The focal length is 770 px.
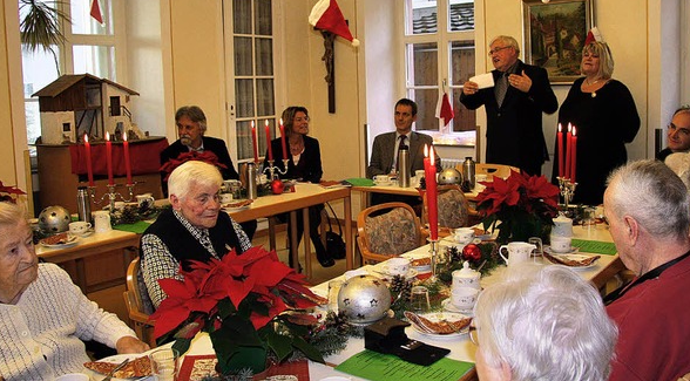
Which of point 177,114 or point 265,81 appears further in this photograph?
point 265,81

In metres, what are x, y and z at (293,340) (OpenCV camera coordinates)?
(-0.14, 0.41, 2.12)

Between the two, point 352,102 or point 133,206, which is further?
point 352,102

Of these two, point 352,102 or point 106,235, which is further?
point 352,102

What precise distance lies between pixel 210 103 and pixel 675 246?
560 cm

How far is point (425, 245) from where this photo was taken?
415 cm

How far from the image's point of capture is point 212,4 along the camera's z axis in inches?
281

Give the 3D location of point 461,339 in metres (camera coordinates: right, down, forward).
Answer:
(0.37, 0.48, 2.46)

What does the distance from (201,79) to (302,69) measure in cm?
141

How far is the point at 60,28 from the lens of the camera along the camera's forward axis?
6675 mm

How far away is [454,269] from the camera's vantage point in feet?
10.6

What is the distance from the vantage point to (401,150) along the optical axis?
5.65 m

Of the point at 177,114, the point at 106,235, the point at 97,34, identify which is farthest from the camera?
the point at 97,34

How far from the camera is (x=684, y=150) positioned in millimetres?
5111

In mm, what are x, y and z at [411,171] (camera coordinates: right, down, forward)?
(548, -155, 6379)

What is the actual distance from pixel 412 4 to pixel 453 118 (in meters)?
1.29

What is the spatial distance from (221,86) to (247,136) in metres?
0.64

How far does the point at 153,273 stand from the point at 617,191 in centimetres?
178

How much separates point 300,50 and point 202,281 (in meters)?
6.45

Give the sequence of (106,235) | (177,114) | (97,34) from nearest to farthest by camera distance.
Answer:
(106,235)
(177,114)
(97,34)

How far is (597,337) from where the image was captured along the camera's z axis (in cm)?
142

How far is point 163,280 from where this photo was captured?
6.58ft

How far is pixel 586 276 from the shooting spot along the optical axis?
319 cm
